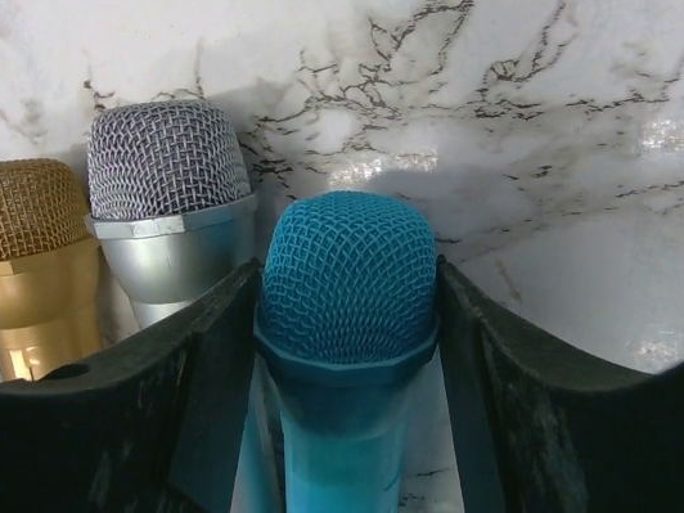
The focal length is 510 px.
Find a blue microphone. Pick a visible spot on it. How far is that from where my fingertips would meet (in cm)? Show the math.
Where the fingertips would meet: pixel (349, 274), depth: about 14.9 cm
Blue microphone: pixel (345, 319), depth: about 11.7 cm
Ahead = object depth - fingertip depth = 11.7 - 14.9 = -3.2 cm
Right of the fingertips: about 0.0 cm
Down from the fingertips: about 0.6 cm
Total distance = sqrt(ahead^2 + right^2 + down^2) = sqrt((-3.2)^2 + 0.0^2 + 0.6^2) = 3.3 cm
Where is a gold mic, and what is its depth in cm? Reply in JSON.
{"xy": [27, 265], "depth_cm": 16.7}
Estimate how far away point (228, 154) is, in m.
0.145
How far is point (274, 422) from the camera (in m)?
0.178
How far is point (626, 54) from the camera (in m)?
0.126
